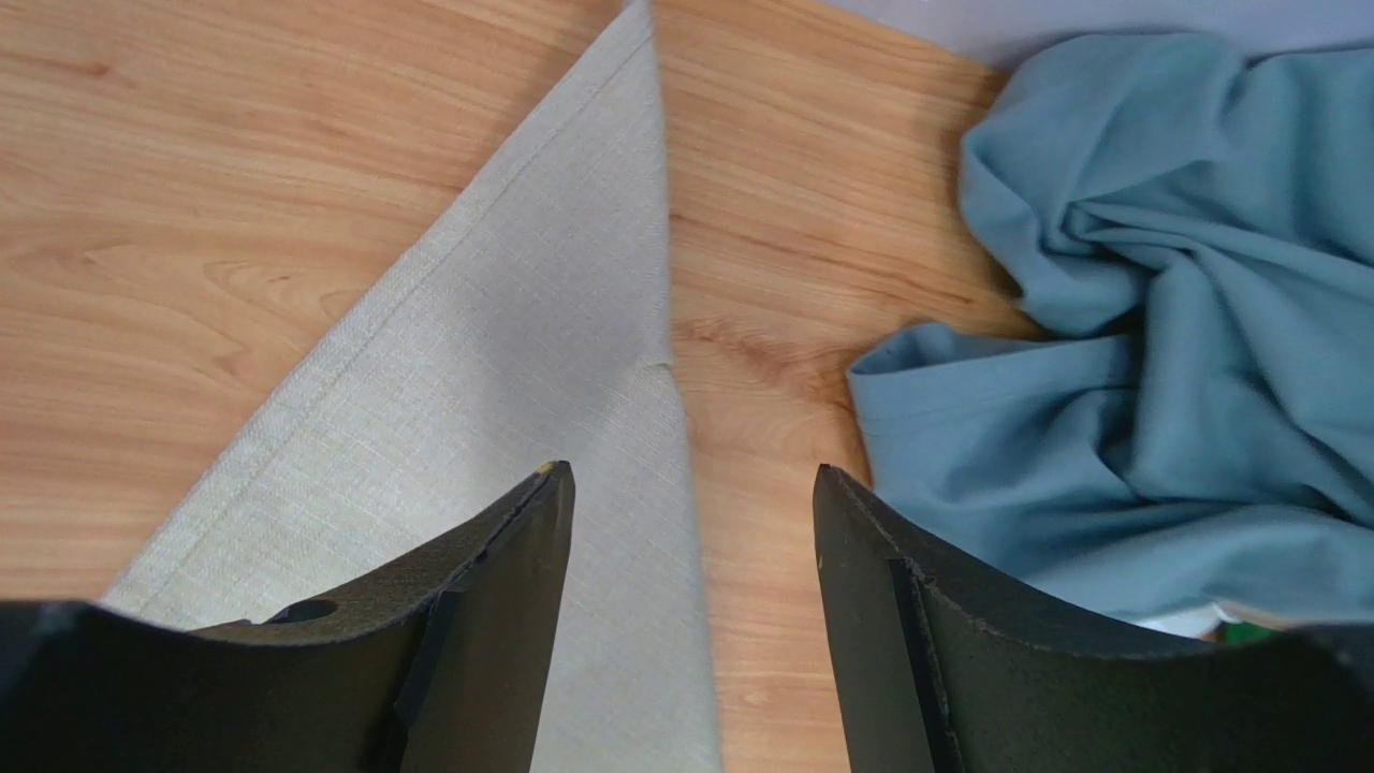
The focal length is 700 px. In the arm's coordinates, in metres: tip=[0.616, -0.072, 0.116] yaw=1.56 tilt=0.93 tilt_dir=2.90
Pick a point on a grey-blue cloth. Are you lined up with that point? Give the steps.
Grey-blue cloth: at (1133, 457)
Spot straight below the gripper: (615, 454)
Error right in the image ≈ 0.188 m
Error up in the image ≈ -0.002 m
Image right, in the arm's axes = (cos(yaw), sin(yaw)) = (cos(1.56), sin(1.56)) = (0.011, 1.000)
Image up, in the arm's axes = (-sin(yaw), cos(yaw)) = (-1.000, 0.011)
Move = error right * image right + error up * image up = 0.188 * (0.011, 1.000) + (-0.002) * (-1.000, 0.011) = (0.004, 0.188) m
Goal = tip + move = (0.616, -0.072) + (0.004, 0.188) = (0.620, 0.116) m
Distance to move = sqrt(0.004^2 + 0.188^2) = 0.188 m
Lined up (within 0.02 m)? 0.188 >= 0.02, so no
